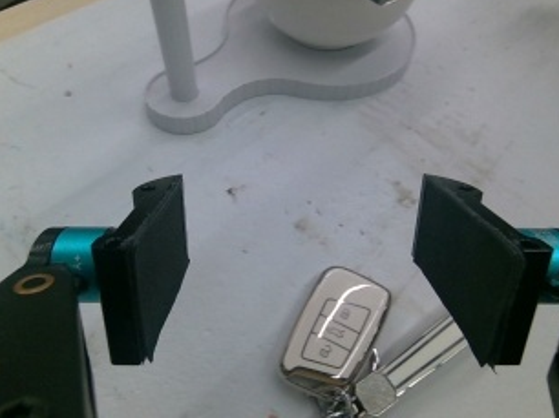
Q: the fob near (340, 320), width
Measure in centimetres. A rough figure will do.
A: 4
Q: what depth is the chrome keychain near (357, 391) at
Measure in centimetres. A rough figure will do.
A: 18
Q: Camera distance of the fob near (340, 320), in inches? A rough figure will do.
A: 8
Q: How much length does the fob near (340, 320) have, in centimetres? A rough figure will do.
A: 6
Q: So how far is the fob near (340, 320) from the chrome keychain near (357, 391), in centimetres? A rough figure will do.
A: 3
